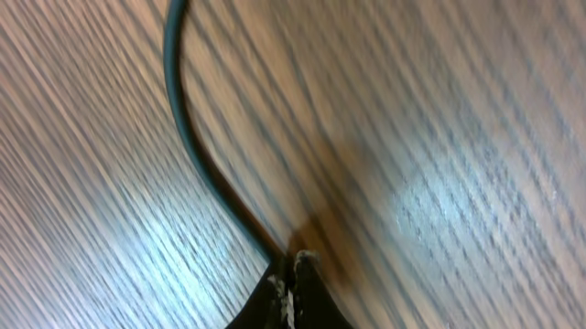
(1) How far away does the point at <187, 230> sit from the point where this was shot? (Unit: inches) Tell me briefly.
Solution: Depth: 4.0 inches.
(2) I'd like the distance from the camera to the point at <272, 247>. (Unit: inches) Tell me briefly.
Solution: Roughly 3.9 inches.
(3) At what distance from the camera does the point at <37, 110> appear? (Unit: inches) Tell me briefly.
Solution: 3.9 inches, roughly.
